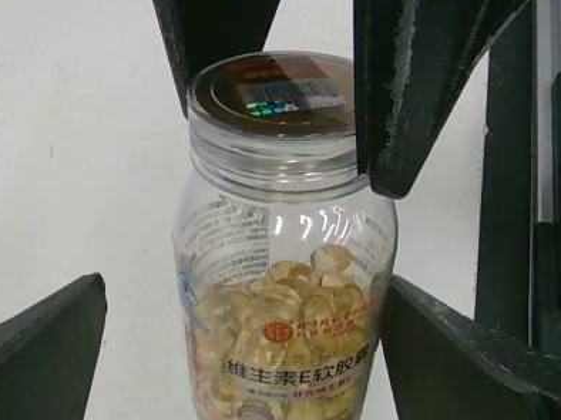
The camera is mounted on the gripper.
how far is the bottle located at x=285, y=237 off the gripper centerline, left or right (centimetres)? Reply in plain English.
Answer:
Looks like 0.9 cm right.
